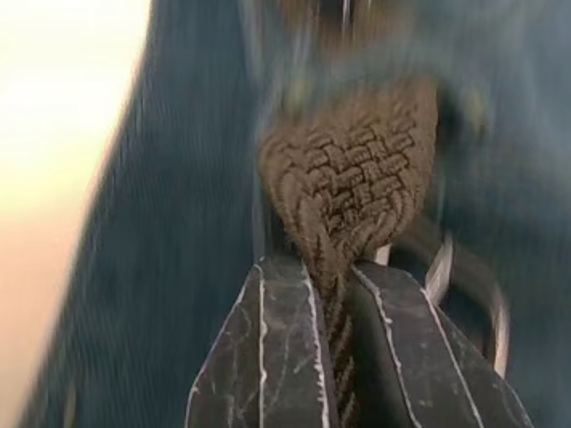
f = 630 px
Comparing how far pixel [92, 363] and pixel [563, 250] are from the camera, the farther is pixel [563, 250].
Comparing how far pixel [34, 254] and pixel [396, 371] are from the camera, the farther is pixel [34, 254].
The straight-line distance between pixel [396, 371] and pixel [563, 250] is 0.121 meters.
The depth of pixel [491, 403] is 0.064 meters.
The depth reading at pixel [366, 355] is 0.070 meters.
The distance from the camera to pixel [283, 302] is 0.074 meters.
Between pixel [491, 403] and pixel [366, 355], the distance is 0.014 meters.
